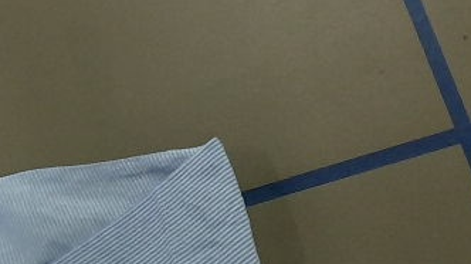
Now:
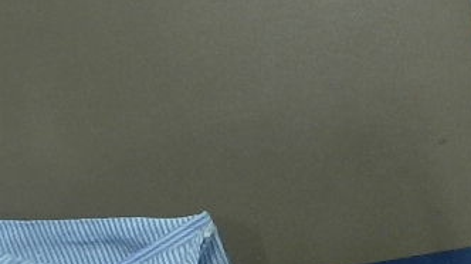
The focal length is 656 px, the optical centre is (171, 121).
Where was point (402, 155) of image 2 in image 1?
[354, 85]
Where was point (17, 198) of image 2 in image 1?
[79, 149]
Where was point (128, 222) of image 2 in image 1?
[163, 154]
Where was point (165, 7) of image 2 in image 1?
[173, 2]
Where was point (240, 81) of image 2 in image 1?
[233, 47]
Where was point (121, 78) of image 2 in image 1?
[147, 55]
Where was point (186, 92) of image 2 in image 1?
[195, 60]
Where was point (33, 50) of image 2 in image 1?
[80, 43]
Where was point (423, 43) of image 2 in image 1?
[361, 5]
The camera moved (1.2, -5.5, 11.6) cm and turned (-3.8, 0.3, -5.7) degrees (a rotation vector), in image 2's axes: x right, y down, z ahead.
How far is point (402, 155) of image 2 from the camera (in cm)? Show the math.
Same point in image 1: (354, 85)
Lens distortion: small
Without the rotation = (354, 85) rotated by (3.8, -0.3, 5.7) degrees = (356, 60)
Disparity in y = 60 - 155 = -95 px
Pixels from centre = 60 - 121 = -61 px
Depth = (focal length * move down - pixels from centre * move ahead) / disparity = (656 * (-5.5) - (-61) * 11.6) / (-95) = (-3608 - (-707.6)) / (-95) = -2900.4 / (-95) = 30.5 cm
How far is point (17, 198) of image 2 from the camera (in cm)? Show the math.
Same point in image 1: (79, 149)
Lens distortion: small
Without the rotation = (79, 149) rotated by (3.8, -0.3, 5.7) degrees = (75, 96)
Disparity in y = 96 - 198 = -102 px
Pixels from centre = 96 - 121 = -25 px
Depth = (focal length * move down - pixels from centre * move ahead) / disparity = (656 * (-5.5) - (-25) * 11.6) / (-102) = (-3608 - (-290)) / (-102) = -3318 / (-102) = 32.5 cm
